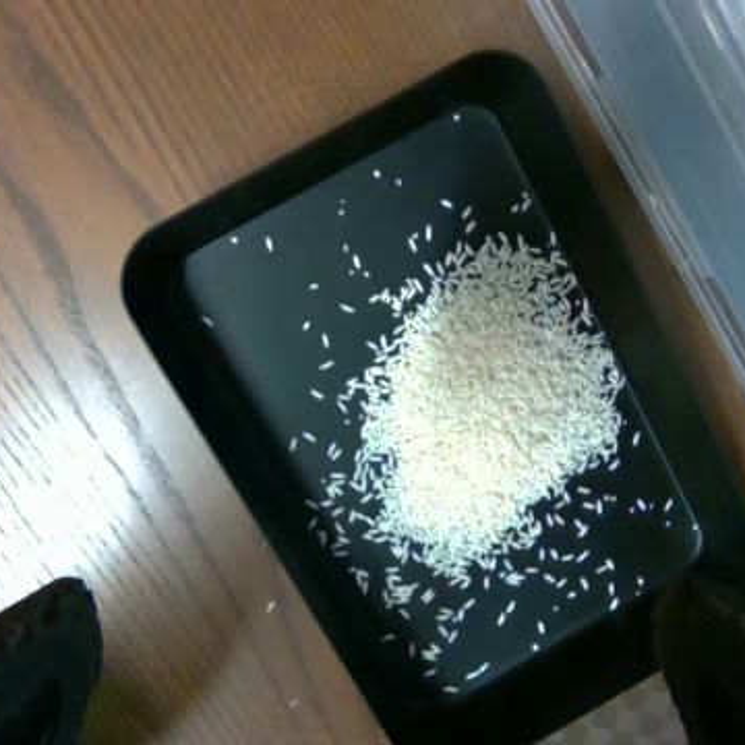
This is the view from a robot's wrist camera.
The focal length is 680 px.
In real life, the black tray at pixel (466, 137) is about 0.291 meters long.
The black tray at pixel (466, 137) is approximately 0.197 meters in width.
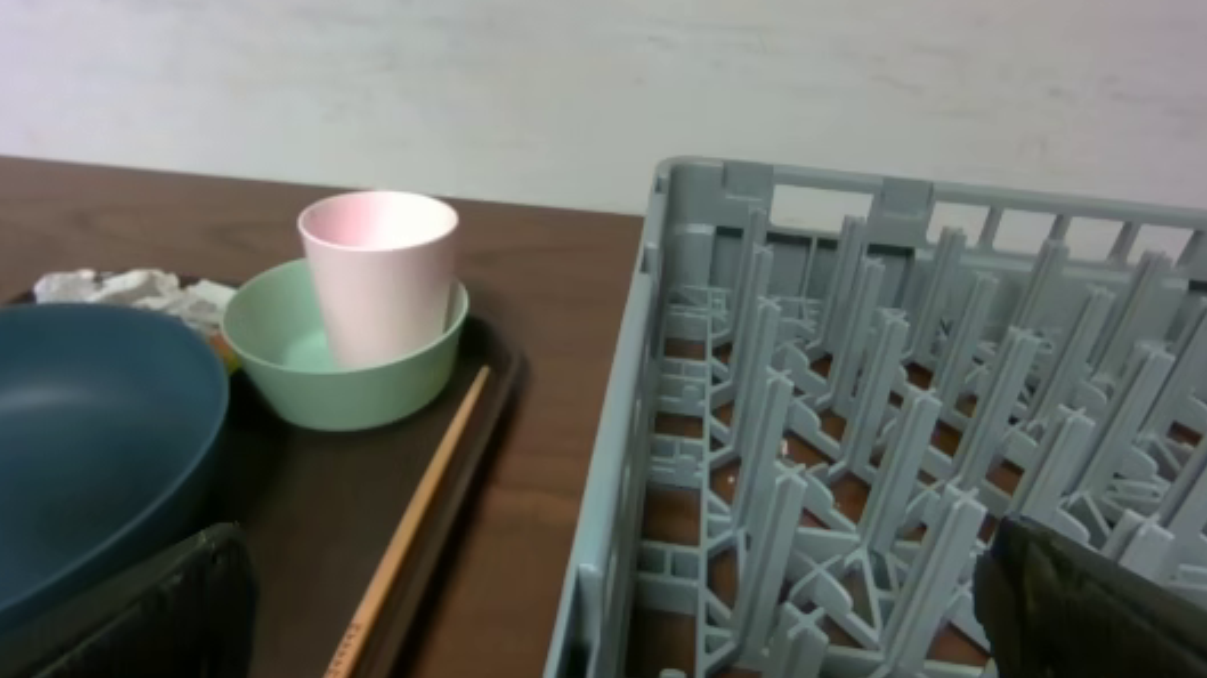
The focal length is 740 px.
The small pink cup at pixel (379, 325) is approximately 0.064 meters in width.
